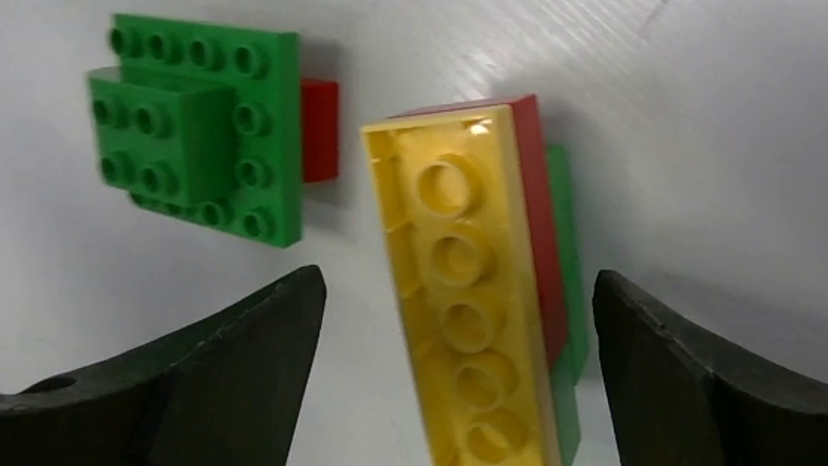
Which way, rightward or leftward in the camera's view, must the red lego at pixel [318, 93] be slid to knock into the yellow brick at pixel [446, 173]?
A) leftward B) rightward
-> B
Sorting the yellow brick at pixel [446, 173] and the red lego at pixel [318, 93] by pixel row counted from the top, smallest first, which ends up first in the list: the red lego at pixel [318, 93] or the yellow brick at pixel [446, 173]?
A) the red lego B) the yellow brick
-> A
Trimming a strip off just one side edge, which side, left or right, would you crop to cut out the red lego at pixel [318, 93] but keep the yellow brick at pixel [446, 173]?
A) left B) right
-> A
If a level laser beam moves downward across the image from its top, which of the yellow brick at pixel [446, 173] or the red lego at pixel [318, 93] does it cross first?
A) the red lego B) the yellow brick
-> A
